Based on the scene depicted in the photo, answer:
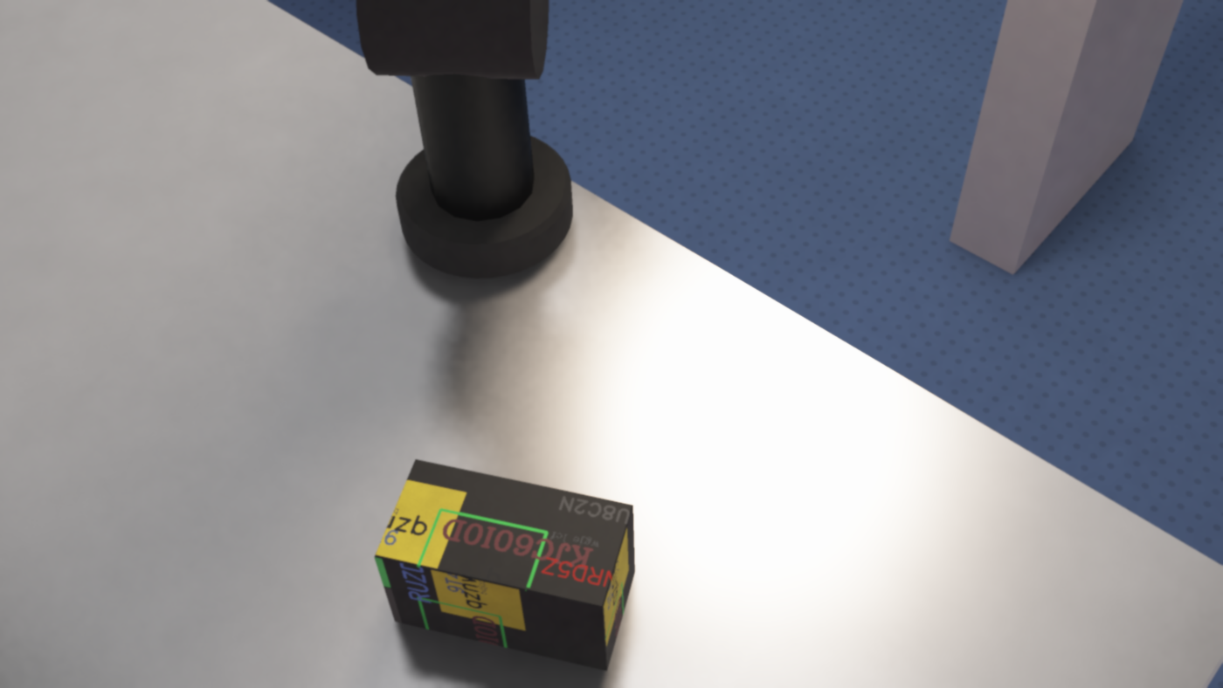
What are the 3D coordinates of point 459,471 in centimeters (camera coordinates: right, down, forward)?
(-8.7, 7.3, 78.1)

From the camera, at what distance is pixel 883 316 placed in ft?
7.000

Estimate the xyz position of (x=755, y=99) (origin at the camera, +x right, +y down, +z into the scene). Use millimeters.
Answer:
(259, -441, 2460)

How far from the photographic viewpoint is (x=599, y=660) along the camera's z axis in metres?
0.775

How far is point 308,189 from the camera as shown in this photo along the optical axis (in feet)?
3.408

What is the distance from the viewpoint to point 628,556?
0.782 meters

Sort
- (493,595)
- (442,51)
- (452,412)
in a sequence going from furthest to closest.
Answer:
(452,412)
(442,51)
(493,595)

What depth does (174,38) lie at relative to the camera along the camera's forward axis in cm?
115.8

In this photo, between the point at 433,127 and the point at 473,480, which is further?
the point at 433,127

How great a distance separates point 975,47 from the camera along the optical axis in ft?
8.318

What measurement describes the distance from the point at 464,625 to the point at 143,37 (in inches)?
25.46

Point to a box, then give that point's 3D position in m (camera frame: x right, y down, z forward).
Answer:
(508, 563), at (-0.056, 0.120, 0.742)

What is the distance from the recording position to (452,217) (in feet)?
3.173

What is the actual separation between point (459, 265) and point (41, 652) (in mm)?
366

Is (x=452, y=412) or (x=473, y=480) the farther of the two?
(x=452, y=412)

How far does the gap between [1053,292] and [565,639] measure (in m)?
1.586

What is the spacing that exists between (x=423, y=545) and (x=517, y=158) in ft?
1.003

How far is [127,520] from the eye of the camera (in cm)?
85.7
